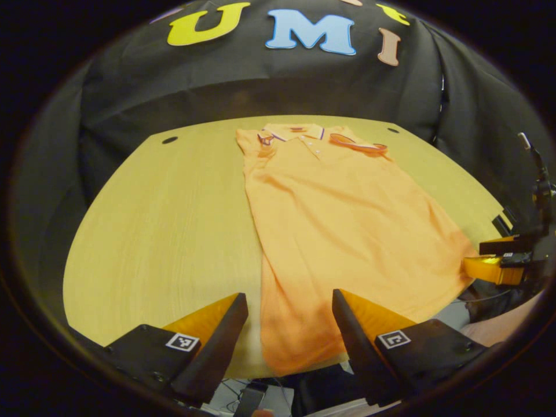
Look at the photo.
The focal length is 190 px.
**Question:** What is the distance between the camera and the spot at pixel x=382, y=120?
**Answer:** 0.663 m

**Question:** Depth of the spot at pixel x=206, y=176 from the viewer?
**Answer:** 0.329 m

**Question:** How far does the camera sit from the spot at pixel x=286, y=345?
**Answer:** 0.124 m

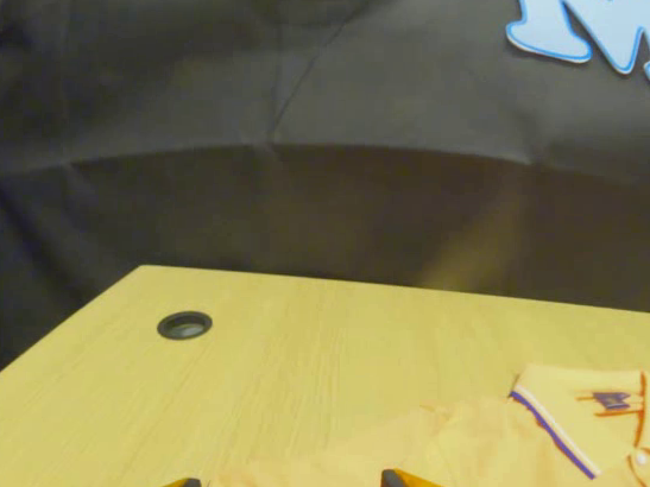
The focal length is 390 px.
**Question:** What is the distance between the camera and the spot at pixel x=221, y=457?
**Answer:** 0.197 m

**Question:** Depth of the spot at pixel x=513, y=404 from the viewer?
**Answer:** 0.250 m

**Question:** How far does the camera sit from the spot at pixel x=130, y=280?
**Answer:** 0.469 m

